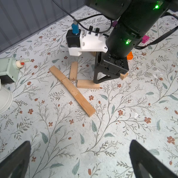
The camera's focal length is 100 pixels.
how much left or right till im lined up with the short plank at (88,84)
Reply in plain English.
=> Approximately 2.9 centimetres to the right.
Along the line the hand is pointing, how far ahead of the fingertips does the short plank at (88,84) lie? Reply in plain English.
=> It's 24.4 centimetres.
